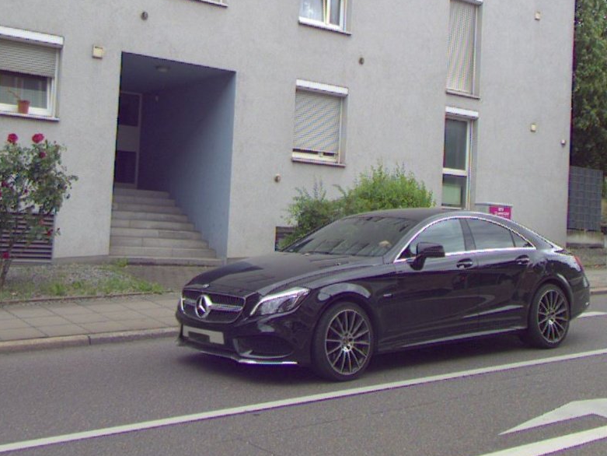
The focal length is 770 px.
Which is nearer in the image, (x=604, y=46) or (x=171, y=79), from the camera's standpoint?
(x=171, y=79)

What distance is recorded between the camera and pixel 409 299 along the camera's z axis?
7.12 m

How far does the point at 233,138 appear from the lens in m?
14.9

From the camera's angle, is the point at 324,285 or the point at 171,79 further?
the point at 171,79

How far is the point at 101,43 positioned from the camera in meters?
13.0

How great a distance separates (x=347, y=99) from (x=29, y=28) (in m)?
7.14

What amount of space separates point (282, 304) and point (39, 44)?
301 inches

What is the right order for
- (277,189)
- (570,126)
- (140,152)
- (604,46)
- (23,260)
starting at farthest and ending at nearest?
(570,126)
(604,46)
(140,152)
(277,189)
(23,260)

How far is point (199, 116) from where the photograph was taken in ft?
51.4

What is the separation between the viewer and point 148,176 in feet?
56.9

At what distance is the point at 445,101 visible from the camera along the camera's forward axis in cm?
1862

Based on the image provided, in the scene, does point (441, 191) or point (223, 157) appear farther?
point (441, 191)

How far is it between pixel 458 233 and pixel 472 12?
12207mm

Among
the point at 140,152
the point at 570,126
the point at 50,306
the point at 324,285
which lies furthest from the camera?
the point at 570,126

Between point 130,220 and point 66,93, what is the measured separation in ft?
10.3

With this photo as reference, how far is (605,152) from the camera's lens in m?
23.8

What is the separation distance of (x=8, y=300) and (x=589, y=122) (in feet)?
59.0

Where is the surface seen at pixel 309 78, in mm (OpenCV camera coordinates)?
(104, -3006, 16037)

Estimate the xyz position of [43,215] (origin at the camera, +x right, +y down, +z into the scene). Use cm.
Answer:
(-440, -18, 1248)

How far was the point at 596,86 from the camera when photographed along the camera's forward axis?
880 inches

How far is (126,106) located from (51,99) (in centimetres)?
599

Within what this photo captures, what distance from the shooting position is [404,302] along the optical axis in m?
7.19

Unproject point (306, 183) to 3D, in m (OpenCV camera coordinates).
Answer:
(0.02, -0.90, 16.11)
